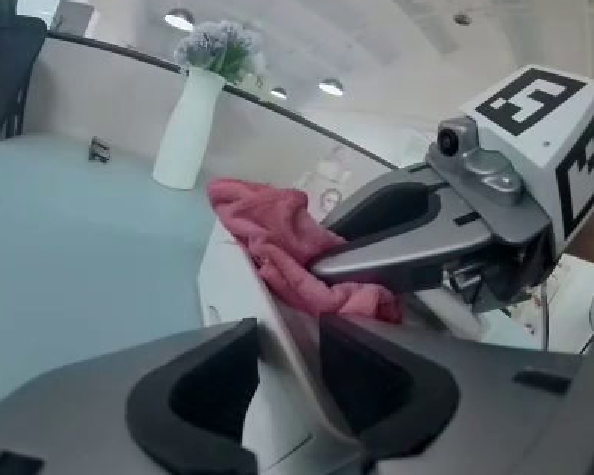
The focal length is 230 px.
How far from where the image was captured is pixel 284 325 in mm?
111

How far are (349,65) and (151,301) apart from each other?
5101mm

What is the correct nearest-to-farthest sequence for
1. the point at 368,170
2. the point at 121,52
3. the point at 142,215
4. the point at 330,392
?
the point at 330,392, the point at 142,215, the point at 121,52, the point at 368,170

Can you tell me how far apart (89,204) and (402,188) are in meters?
0.361

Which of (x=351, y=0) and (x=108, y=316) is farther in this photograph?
(x=351, y=0)

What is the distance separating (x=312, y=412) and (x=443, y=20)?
4.212 meters

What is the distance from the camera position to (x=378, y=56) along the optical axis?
3275mm

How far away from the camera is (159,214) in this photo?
12.02 inches

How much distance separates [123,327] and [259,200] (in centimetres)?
14.4

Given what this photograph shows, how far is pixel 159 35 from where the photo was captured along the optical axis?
9.954ft

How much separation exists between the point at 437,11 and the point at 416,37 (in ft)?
1.988

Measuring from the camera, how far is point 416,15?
2.171m

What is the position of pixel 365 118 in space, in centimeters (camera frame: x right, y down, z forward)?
(140.8, -235.4, 411.2)

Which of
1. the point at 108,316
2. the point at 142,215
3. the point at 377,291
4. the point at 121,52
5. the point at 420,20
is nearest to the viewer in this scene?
the point at 377,291

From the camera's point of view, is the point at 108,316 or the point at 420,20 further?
the point at 420,20

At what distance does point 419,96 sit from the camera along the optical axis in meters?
3.189

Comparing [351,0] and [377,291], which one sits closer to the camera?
[377,291]

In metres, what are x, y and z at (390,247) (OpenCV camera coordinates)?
(0.051, 0.006, 0.120)

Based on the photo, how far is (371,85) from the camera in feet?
12.487

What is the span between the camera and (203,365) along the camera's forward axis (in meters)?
0.065

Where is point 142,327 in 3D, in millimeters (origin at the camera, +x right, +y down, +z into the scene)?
(-119, 75, 155)

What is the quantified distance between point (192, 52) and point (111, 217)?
305mm

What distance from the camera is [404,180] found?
0.495 feet
